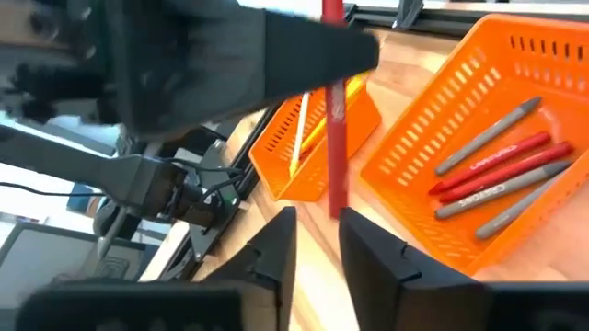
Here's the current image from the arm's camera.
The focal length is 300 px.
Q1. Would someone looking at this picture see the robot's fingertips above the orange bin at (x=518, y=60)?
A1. no

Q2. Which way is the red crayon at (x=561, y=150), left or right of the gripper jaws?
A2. right

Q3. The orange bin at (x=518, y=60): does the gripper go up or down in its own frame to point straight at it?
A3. up

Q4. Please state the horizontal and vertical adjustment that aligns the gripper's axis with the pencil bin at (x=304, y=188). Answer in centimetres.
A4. 0.2 cm to the right; 8.0 cm down

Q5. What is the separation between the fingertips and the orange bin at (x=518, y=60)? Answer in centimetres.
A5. about 21.5 cm

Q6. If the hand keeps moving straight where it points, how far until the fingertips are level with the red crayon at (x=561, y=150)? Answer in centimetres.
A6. about 8.6 cm

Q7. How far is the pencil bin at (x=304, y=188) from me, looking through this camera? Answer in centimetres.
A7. about 32.5 cm

